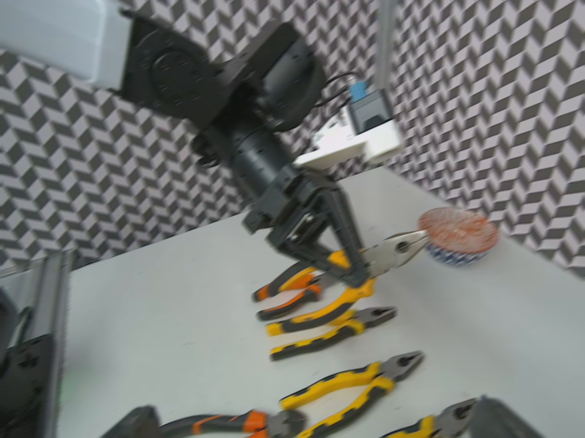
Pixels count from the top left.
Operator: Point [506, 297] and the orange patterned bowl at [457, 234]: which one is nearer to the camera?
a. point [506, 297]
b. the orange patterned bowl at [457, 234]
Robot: a
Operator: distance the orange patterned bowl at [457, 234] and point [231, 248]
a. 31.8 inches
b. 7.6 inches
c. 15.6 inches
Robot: c
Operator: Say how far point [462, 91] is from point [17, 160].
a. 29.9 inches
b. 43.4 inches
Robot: a
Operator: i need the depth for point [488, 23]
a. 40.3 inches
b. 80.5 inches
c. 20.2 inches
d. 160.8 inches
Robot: c
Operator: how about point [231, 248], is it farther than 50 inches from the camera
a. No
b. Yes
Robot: a
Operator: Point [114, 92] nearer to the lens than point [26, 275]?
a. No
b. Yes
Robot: b
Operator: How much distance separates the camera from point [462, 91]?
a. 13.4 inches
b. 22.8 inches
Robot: b
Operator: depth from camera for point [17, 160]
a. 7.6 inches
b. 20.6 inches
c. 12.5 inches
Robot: b
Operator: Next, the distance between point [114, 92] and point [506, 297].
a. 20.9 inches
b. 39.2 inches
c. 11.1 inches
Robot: a
